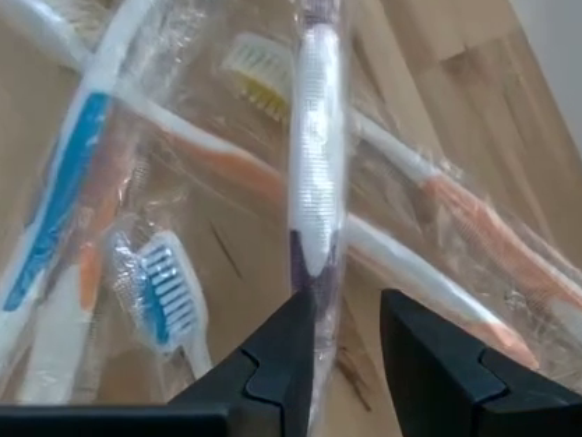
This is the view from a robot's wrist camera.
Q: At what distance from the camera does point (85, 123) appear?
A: 11.6 centimetres
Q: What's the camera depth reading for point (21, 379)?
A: 13.0 centimetres
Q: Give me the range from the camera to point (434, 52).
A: 13.1 centimetres
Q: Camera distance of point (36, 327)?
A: 12.8 centimetres
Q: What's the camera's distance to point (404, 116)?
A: 13.1 centimetres
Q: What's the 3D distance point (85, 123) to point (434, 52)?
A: 9.8 centimetres
